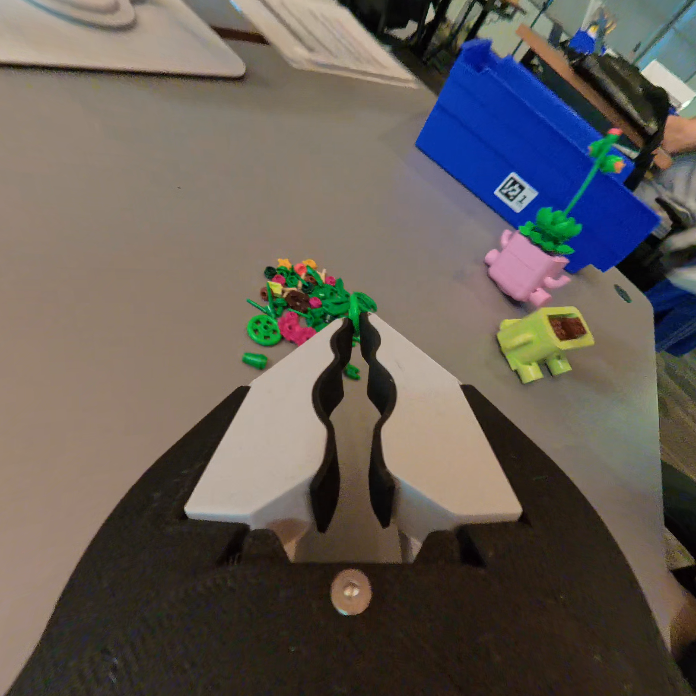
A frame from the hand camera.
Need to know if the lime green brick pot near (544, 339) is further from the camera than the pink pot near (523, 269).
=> no
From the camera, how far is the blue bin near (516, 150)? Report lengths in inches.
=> 15.2 inches
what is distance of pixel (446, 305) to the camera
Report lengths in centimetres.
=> 28.7 centimetres
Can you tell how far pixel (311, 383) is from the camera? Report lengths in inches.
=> 3.8 inches
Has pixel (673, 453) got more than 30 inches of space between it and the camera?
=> yes
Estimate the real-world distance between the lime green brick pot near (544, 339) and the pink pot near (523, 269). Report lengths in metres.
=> 0.088 metres
